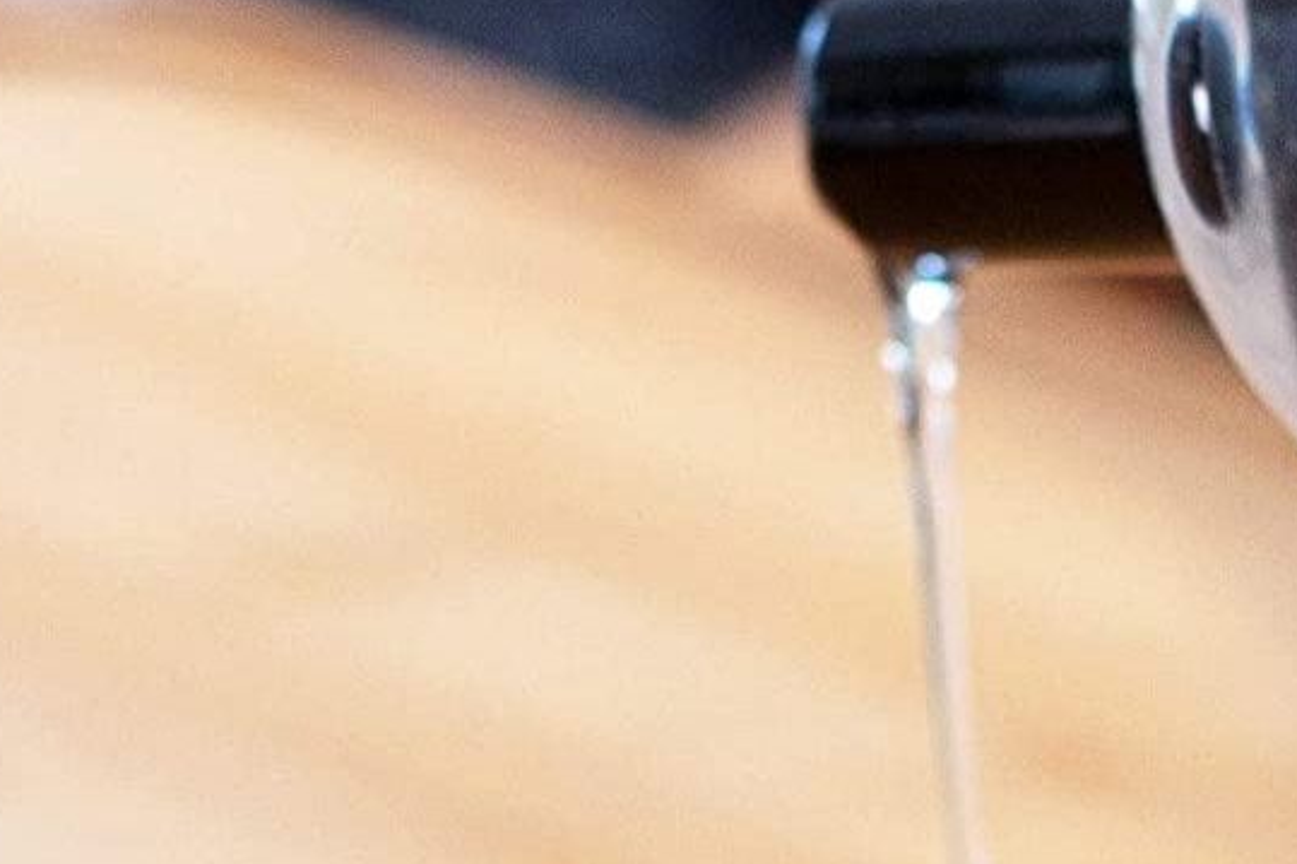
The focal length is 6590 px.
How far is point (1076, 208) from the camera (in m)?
0.463
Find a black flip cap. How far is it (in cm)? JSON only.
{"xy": [985, 99], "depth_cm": 46.2}
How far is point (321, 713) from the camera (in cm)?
58.7
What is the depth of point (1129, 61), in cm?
45.6
